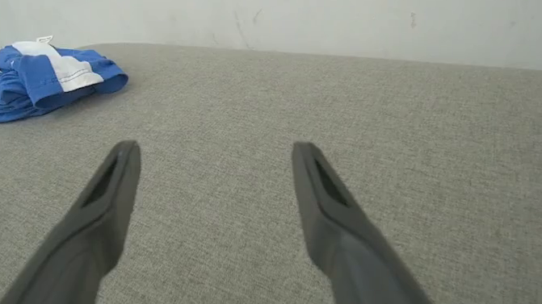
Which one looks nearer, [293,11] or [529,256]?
[529,256]

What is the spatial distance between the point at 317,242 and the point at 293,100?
0.267 metres

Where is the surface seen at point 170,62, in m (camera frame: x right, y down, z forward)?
(-0.124, -0.110, 0.474)

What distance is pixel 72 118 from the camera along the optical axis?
0.371 meters

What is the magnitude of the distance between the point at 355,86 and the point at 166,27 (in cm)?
47.4

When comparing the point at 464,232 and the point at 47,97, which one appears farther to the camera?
the point at 47,97

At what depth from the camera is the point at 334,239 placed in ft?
0.278

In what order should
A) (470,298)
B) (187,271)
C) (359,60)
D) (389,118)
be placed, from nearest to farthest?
(470,298) < (187,271) < (389,118) < (359,60)

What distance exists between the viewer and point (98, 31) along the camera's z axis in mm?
811

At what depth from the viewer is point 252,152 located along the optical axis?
0.291 m

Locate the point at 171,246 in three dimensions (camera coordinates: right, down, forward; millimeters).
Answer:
(-58, 55, 235)

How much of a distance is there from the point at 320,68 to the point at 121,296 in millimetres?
291

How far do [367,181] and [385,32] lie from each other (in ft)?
1.141

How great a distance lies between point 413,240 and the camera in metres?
0.222

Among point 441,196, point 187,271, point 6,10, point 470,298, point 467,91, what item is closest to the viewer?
point 470,298

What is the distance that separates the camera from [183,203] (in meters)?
0.258

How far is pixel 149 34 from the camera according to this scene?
0.743 meters

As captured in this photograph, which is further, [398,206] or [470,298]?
[398,206]

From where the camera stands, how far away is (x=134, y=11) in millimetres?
725

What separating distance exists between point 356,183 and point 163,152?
0.143m

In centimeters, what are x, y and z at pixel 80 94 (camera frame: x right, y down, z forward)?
(-19.8, -5.8, 39.1)

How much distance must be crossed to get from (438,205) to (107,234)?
202 mm

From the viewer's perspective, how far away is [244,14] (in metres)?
0.618
